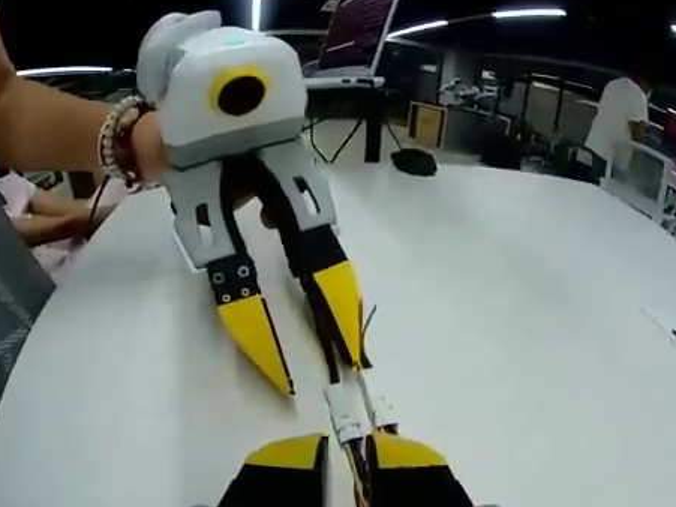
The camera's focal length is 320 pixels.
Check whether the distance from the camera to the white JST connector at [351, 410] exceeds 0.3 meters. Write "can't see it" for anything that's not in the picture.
Nope.

